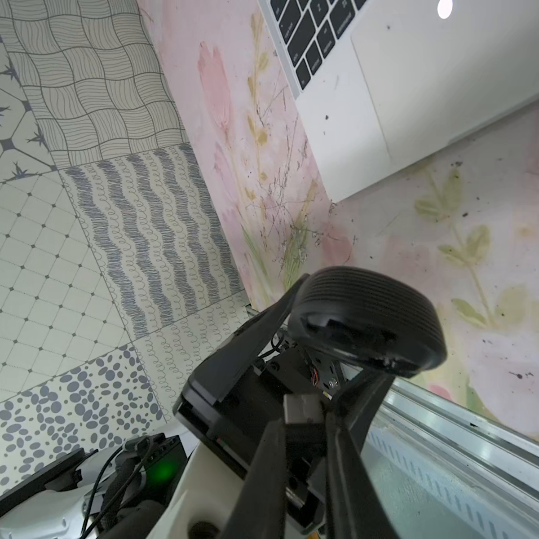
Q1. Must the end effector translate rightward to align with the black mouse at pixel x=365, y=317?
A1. yes

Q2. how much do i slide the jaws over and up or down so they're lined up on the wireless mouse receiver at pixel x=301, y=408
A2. Translate 0.0 inches to the left and 0.3 inches up.

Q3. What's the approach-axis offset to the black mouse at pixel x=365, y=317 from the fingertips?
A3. Something like 0.7 inches.

